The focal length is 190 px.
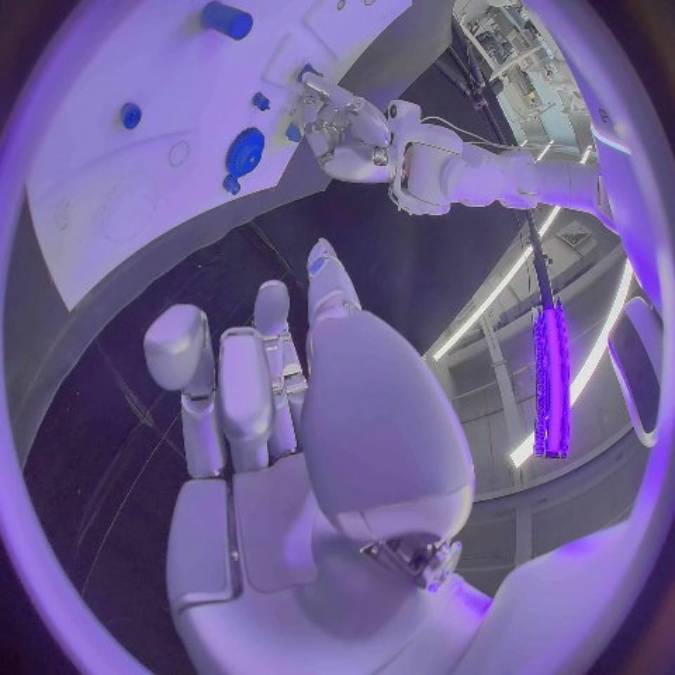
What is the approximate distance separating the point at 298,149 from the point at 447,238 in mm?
1044

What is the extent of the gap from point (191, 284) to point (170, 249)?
469 mm

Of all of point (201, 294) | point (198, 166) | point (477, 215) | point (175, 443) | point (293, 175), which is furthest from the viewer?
point (477, 215)

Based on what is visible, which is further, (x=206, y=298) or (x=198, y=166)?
(x=206, y=298)

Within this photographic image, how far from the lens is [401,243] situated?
100.7cm

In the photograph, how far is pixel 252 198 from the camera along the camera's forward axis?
317 mm

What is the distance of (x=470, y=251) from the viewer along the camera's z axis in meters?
0.991

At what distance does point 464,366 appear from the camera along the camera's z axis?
2639 millimetres

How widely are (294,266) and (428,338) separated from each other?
0.964m

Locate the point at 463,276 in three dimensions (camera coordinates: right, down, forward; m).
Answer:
(0.883, -0.326, 1.057)

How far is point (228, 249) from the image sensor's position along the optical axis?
2.190 ft

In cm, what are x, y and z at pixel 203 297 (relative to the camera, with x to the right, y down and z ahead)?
(-47.7, -11.9, 60.6)

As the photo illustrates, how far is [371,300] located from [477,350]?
8.645ft

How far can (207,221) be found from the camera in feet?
0.785

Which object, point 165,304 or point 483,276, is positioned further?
point 483,276

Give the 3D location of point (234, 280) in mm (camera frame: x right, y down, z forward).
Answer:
(-388, -182, 688)

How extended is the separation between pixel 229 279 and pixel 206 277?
97mm

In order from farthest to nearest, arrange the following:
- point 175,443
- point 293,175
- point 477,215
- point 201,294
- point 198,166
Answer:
point 477,215 > point 201,294 > point 175,443 > point 293,175 > point 198,166

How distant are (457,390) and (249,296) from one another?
304.3 cm

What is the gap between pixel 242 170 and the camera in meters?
0.201

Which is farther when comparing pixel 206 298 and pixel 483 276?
pixel 483 276

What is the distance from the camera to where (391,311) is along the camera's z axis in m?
1.156

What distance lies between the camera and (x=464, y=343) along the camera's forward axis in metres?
2.814
